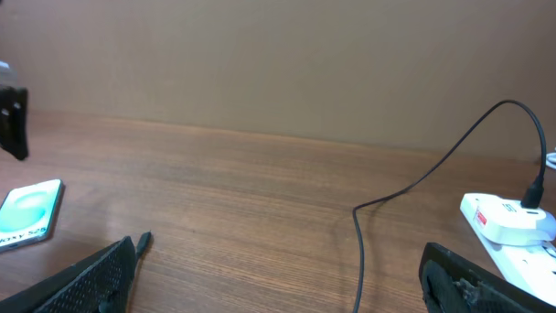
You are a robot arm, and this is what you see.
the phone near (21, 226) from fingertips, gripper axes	left by 327 mm / down by 175 mm / forward by 224 mm
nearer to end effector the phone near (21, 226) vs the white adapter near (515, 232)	the white adapter
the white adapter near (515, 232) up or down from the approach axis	down
